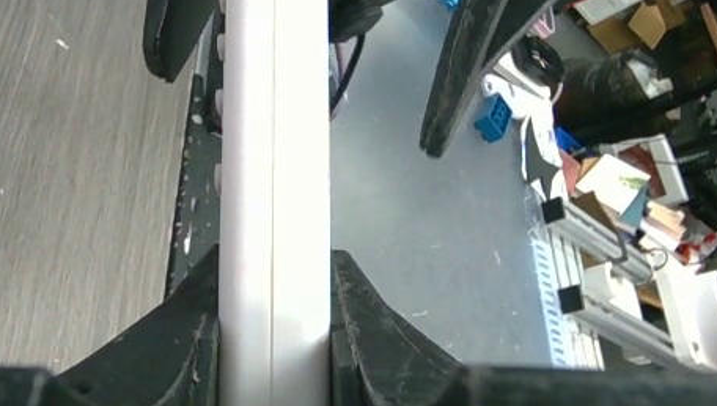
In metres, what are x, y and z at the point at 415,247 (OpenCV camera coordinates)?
(0.049, 0.039, 0.619)

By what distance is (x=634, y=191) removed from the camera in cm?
245.9

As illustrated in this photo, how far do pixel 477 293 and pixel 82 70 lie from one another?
0.424 meters

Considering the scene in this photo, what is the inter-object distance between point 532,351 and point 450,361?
0.656 metres

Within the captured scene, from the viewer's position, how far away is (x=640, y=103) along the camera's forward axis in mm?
3025

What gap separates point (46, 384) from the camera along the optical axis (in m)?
0.037

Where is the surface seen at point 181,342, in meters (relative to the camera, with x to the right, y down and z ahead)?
(-0.023, 0.018, 0.088)

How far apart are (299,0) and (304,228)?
0.036m

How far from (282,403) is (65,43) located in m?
0.378

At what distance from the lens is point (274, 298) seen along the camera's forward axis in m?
0.095

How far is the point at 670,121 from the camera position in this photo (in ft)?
10.123

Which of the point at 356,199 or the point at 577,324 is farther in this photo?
the point at 577,324

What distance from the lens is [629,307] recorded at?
2.924 feet

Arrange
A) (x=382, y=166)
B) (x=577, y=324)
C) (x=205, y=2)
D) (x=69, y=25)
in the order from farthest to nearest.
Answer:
1. (x=577, y=324)
2. (x=382, y=166)
3. (x=69, y=25)
4. (x=205, y=2)

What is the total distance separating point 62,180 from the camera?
0.370 metres

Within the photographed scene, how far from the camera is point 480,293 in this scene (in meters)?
0.675

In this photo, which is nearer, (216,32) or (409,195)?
(216,32)

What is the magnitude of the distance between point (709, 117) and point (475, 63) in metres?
3.211

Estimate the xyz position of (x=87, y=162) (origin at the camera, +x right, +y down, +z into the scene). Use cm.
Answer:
(-16.1, -2.4, 38.7)

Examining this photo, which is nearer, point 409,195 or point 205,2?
point 205,2

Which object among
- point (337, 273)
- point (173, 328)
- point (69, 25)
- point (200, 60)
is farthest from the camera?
point (200, 60)

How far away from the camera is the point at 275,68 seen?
0.102m

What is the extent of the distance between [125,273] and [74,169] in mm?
67
